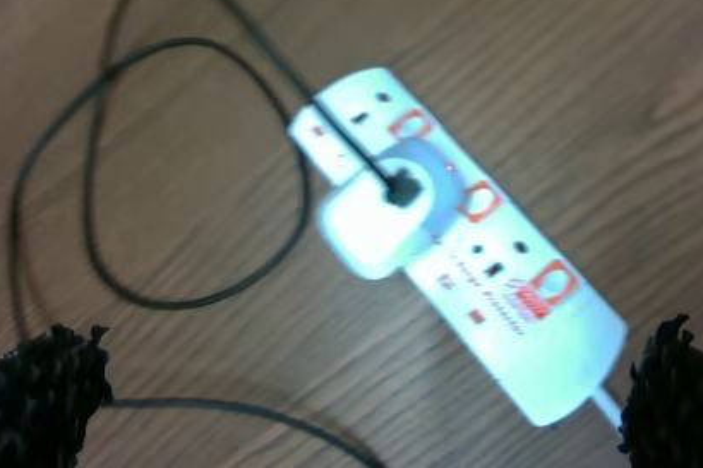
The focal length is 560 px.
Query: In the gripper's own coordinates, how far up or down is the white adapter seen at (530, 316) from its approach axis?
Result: Down by 112 mm.
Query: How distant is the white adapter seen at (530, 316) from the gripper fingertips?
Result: 197 mm.
